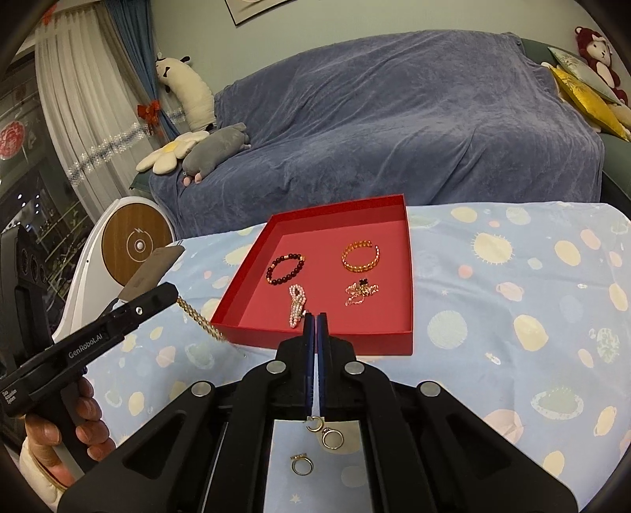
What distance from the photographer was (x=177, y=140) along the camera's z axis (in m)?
1.248

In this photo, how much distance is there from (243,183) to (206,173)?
0.318m

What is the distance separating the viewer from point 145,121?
1234 millimetres

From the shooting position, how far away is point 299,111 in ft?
3.652

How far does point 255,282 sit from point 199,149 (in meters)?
1.088

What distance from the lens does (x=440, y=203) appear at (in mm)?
735

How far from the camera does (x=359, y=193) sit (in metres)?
0.825

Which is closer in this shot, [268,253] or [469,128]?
[268,253]

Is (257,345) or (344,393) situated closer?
(344,393)

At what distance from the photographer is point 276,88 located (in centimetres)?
120.6

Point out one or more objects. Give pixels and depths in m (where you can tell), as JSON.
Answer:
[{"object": "gold cuff", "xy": [360, 256], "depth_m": 0.354}, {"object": "pearl strand", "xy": [297, 304]}, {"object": "red tray", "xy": [329, 283], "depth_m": 0.336}, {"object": "chain", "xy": [197, 318]}, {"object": "dark bead bracelet", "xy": [285, 268]}]

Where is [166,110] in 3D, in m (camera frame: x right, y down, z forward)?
(-1.218, -1.191, 1.439)

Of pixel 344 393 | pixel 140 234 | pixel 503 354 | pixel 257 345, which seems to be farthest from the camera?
pixel 140 234

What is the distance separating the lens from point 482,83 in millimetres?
722

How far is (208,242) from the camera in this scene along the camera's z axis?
0.570 metres

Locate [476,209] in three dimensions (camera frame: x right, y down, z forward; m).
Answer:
(0.277, -0.080, 0.346)

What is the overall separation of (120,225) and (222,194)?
55.8cm

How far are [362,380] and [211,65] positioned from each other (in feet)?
6.907
